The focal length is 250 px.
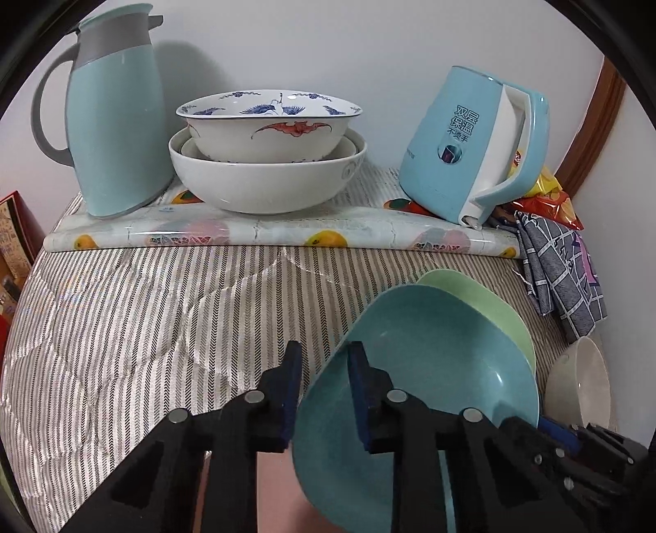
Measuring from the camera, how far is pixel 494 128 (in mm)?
183

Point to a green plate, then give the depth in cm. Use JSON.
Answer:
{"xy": [484, 295], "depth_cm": 19.8}

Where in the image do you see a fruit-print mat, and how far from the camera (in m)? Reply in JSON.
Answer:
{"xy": [267, 234], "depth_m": 0.205}

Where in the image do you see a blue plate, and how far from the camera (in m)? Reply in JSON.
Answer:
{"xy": [431, 369], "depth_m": 0.146}

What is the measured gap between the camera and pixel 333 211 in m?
0.24

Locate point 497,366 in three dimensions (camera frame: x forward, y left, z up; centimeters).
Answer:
(13.9, -12.1, -5.7)

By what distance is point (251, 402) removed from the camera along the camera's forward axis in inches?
2.92

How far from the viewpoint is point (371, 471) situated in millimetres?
109

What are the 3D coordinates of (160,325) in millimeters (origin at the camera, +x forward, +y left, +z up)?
(158, 122, -31)

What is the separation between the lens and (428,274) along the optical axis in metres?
0.19

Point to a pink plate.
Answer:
[275,492]

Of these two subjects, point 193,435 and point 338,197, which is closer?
point 193,435

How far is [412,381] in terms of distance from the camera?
0.14m

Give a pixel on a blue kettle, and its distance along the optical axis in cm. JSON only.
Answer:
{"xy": [463, 148], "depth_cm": 21.7}

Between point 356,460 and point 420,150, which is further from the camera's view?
point 420,150

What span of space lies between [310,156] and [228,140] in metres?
0.07

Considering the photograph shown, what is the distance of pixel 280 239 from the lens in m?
0.21

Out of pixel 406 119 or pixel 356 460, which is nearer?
pixel 356 460

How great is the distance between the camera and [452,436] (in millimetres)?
64

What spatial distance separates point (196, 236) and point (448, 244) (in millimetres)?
244

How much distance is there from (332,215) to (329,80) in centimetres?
20.8

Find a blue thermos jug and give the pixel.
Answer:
(115, 123)

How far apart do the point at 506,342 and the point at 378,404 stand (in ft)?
0.39
